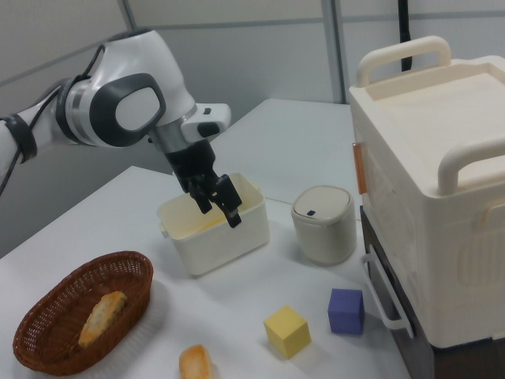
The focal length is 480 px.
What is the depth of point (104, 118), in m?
0.621
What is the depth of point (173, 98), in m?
0.701
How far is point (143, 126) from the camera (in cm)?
65.1
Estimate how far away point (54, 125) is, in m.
0.689
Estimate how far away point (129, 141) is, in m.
0.657
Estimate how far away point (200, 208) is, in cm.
87.8
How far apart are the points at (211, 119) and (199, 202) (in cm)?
20.7
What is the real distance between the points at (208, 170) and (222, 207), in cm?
6.6
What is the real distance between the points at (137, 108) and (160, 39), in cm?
11.3
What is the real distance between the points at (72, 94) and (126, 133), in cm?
9.8
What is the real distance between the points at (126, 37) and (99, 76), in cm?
6.7
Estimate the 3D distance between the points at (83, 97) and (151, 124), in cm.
9.7
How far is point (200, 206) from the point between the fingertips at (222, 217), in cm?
4.9
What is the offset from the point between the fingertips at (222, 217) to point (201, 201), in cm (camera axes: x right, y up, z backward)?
-3.9, 2.8, -1.8
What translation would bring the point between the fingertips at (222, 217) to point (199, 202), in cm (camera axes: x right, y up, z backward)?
-4.3, 2.6, -1.5
